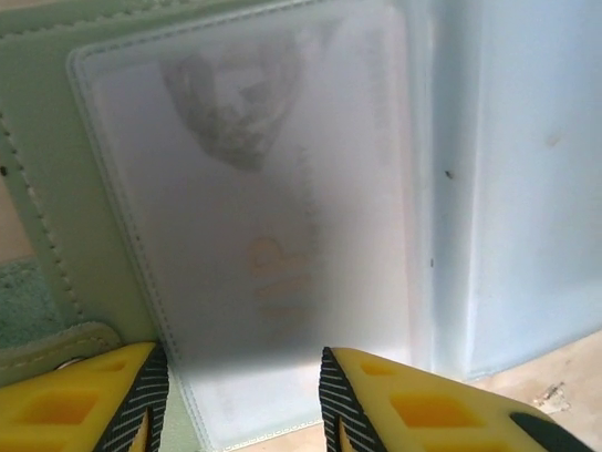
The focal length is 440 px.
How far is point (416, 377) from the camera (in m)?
0.08
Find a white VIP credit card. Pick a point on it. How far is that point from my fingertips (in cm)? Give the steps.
Where the fingertips would meet: pixel (245, 366), depth ≈ 9.4 cm
White VIP credit card: pixel (250, 131), depth ≈ 7.5 cm
Ahead = object depth − fingertip depth = 7.5 − 9.4 = -1.9 cm
Right of the fingertips ≈ 0.1 cm
Down from the fingertips ≈ -4.7 cm
Straight-line distance = √(ahead² + right² + down²) = √((-1.9)² + 0.1² + (-4.7)²) = 5.1 cm
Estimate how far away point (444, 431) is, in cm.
6.0
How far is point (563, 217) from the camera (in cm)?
9.9
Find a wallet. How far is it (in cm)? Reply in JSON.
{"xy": [269, 165], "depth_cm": 7.8}
